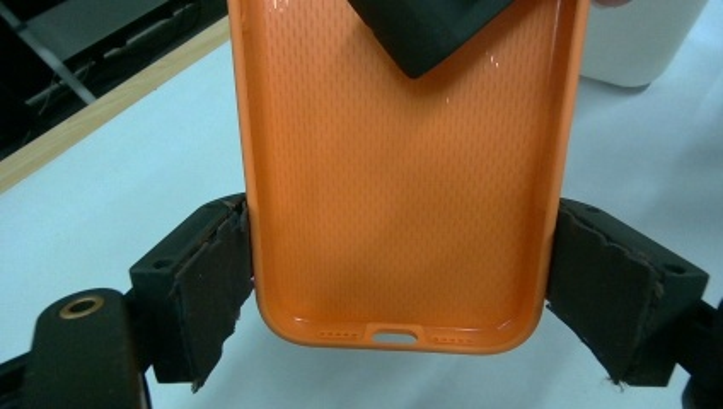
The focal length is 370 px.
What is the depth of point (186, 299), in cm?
6.2
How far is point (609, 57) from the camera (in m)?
0.236
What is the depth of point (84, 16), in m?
1.326
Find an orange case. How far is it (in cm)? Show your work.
Pixel: (403, 167)
Edge pixels: (246, 176), (560, 176)
Size in pixels = 560 - 246 = 314 px
Actual size ~ 7.1 cm
Distance from the camera = focal length * actual size / size in pixels = 370 * 7.1 / 314 = 8.4 cm
